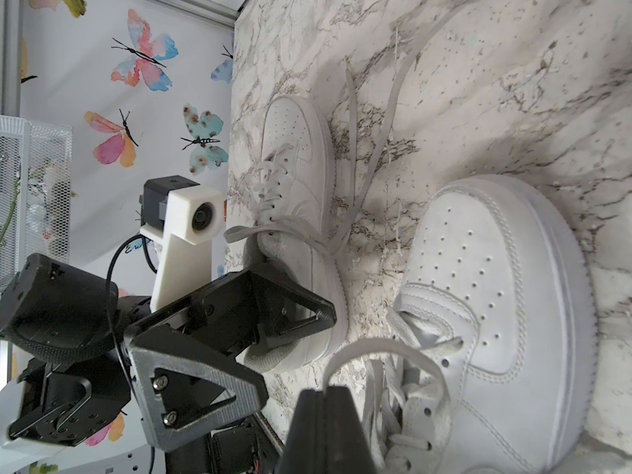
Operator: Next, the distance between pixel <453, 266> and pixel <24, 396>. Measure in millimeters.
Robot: 326
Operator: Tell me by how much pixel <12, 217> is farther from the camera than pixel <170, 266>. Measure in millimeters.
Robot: 344
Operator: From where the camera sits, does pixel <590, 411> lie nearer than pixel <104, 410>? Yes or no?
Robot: yes
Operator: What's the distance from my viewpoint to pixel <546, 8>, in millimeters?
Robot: 193
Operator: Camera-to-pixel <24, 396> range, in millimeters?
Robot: 256
